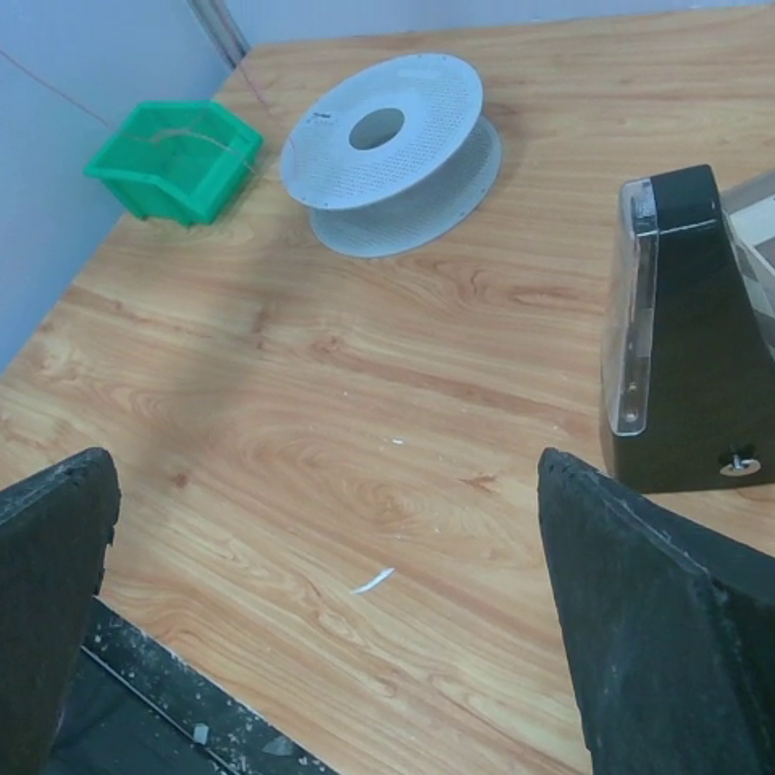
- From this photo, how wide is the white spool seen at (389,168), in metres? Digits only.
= 0.169
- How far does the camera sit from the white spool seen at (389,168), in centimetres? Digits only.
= 58.9
